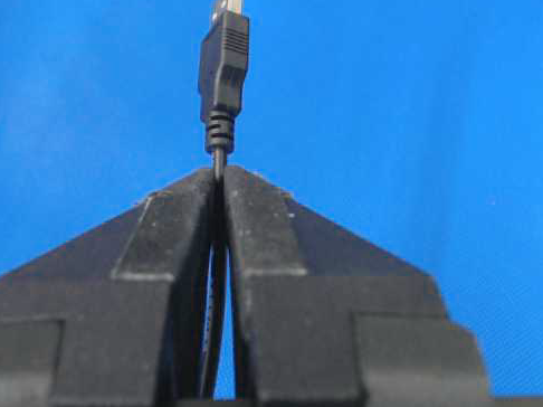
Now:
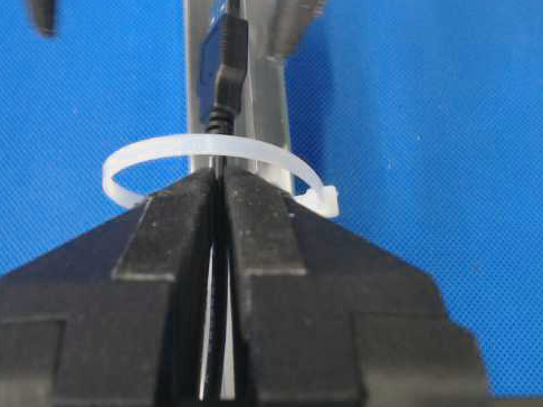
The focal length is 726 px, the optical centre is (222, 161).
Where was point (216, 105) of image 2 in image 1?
moved
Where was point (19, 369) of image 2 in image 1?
on the gripper
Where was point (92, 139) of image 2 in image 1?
[508, 233]
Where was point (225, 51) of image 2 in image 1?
moved
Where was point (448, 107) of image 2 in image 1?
out of view
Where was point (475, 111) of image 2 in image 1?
out of view
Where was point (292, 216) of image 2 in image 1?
on the gripper
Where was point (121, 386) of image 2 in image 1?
on the gripper
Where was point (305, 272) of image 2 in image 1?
on the gripper
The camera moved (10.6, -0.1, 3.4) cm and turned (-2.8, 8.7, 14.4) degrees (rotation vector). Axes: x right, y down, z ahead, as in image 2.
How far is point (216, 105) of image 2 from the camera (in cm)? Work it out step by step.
In image 1: it moved, so can't triangulate
Estimated depth ≈ 14.6 cm
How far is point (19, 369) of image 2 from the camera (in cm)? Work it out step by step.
In image 1: it moves with the camera, so can't triangulate
Estimated depth ≈ 7.8 cm
